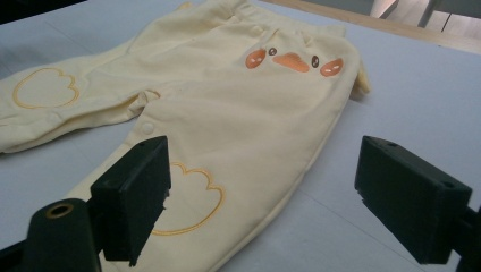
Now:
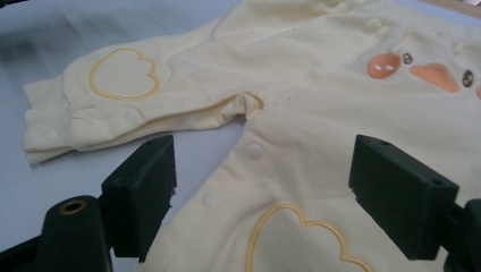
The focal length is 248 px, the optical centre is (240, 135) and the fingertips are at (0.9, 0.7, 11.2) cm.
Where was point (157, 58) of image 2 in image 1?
[76, 73]
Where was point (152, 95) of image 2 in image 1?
[73, 103]
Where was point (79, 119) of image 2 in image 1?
[3, 126]
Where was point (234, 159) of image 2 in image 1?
[132, 136]
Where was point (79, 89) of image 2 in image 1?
[3, 104]
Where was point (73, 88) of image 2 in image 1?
out of view
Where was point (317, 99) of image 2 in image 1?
[200, 87]
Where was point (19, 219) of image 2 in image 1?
out of view
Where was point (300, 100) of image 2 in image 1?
[187, 89]
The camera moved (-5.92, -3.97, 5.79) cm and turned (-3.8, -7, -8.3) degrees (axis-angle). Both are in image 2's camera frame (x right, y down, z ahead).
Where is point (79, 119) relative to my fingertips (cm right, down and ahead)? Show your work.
Match in image 1: (3, 126)
Lens distortion: small
Without the rotation = (3, 126) rotated by (3.8, 7, 8.3) degrees = (58, 82)
Disparity in y = 82 - 119 = -37 px
Pixels from centre = 82 - 135 = -53 px
Depth = (focal length * move down - pixels from centre * move ahead) / disparity = (248 * (-3.97) - (-53) * 5.79) / (-37) = (-984.56 - (-306.87)) / (-37) = -677.69 / (-37) = 18.3 cm
Right of the camera = (x - centre x) * depth / focal length = (79 - 240) * 18.3 / 248 = -11.9 cm
Down from the camera = (y - centre y) * depth / focal length = (119 - 135) * 18.3 / 248 = -1.2 cm
From the fingertips = (right, down, depth) - fingertips = (-11.9, -1.2, 18.3) - (0.9, 0.7, 11.2) = (-12.8, -1.9, 7.1) cm
Between the fingers? no
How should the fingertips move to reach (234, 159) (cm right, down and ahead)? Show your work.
Match in image 1: (132, 136)
Lens distortion: small
Without the rotation = (132, 136) rotated by (3.8, 7, 8.3) degrees = (168, 107)
Disparity in x = 168 - 234 = -66 px
Pixels from centre = 168 - 240 = -72 px
Depth = (focal length * move right - pixels from centre * move ahead) / disparity = (248 * (-5.92) - (-72) * 5.79) / (-66) = (-1468.16 - (-416.88)) / (-66) = -1051.28 / (-66) = 15.9 cm
Right of the camera = (x - centre x) * depth / focal length = (234 - 240) * 15.9 / 248 = -0.4 cm
Down from the camera = (y - centre y) * depth / focal length = (159 - 135) * 15.9 / 248 = 1.5 cm
From the fingertips = (right, down, depth) - fingertips = (-0.4, 1.5, 15.9) - (0.9, 0.7, 11.2) = (-1.3, 0.8, 4.7) cm
Between the fingers? no
